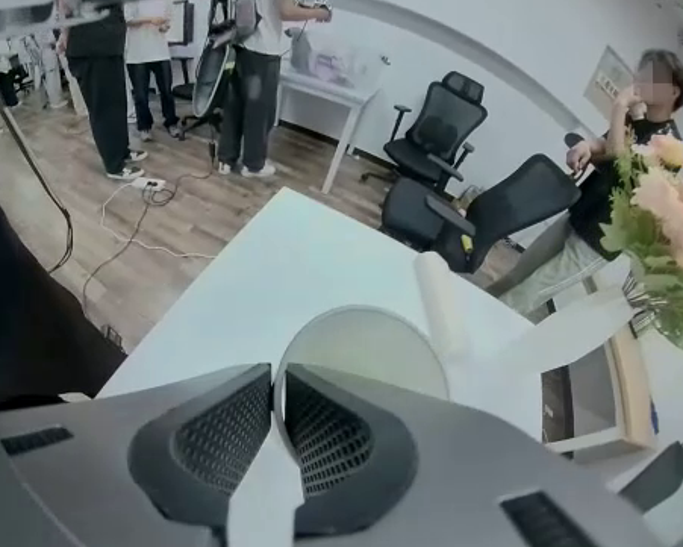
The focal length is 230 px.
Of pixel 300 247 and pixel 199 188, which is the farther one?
pixel 199 188

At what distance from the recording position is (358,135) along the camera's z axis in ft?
7.068

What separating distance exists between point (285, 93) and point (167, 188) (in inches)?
63.43

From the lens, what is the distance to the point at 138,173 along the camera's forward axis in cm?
111.5

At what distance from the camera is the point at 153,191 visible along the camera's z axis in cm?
112.8

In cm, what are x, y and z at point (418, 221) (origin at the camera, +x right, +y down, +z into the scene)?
(38.1, -24.2, 111.5)

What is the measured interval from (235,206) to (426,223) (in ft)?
3.712

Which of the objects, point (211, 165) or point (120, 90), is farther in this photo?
point (211, 165)

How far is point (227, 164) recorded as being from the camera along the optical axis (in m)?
1.400

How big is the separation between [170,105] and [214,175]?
34.83 inches

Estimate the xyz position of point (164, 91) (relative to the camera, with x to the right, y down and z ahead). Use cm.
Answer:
(-138.7, -153.0, 117.4)

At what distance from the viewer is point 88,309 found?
670 millimetres

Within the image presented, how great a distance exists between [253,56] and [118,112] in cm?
96.4

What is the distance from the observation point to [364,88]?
1.268 m

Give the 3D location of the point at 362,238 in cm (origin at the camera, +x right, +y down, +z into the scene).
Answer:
(3.7, -5.9, 39.5)

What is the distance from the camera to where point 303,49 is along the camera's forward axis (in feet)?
3.470

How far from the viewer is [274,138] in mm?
1956

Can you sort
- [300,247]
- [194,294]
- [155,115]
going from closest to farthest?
[194,294]
[300,247]
[155,115]

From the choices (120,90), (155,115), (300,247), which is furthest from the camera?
(155,115)

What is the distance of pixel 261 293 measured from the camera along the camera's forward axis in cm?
27.6

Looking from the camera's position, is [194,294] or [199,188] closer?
[194,294]

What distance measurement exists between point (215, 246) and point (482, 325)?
3.991 feet

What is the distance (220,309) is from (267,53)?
4.628ft
